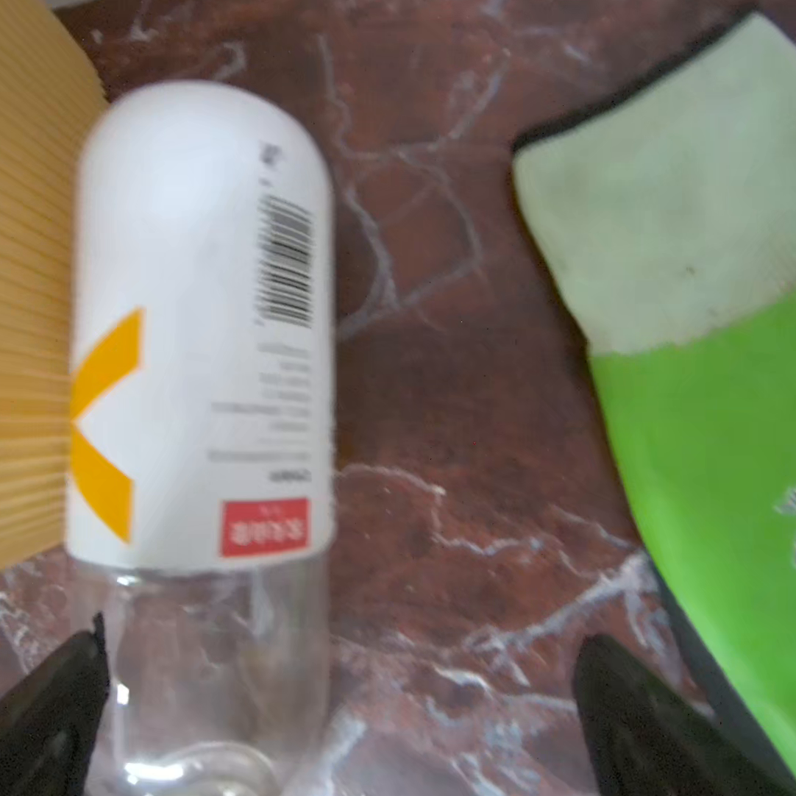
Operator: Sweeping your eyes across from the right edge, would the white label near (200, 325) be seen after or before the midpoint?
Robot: after
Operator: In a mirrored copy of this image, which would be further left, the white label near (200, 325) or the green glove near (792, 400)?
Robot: the green glove
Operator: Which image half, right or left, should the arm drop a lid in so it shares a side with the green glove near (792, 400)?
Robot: right
